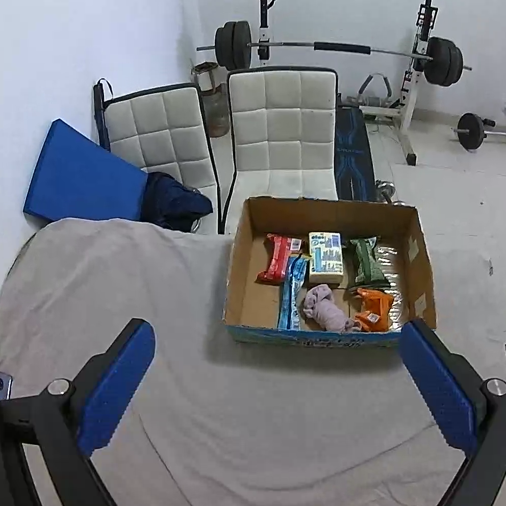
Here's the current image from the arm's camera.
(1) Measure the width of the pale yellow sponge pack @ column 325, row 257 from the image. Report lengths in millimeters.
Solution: 58
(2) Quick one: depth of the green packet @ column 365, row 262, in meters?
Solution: 0.527
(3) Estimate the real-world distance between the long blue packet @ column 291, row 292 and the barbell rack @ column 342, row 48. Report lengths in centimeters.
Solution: 150.8
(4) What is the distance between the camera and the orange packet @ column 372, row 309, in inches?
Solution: 19.5
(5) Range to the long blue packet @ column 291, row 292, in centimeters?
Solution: 52.4
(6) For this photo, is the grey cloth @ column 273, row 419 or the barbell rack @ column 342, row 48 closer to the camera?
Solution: grey cloth
